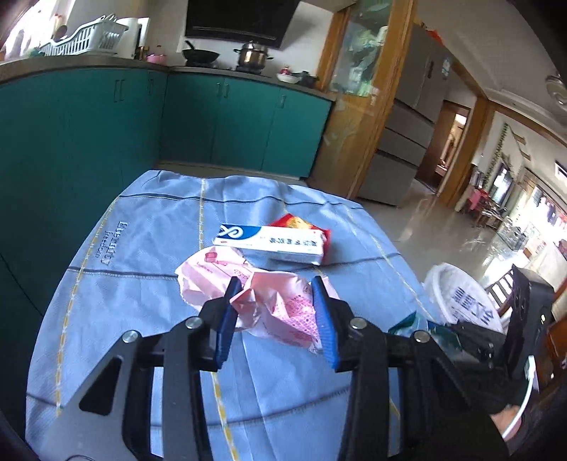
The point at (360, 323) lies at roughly 7.4 centimeters from the camera.
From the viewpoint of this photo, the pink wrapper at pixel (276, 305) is 10.7 centimeters away.
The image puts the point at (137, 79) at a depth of 73.9 centimeters.
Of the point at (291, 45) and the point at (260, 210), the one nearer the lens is the point at (260, 210).
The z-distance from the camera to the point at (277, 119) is 153.1 centimeters.
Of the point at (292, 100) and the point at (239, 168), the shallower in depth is the point at (292, 100).
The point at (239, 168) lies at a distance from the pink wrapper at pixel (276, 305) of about 172.9 centimeters.
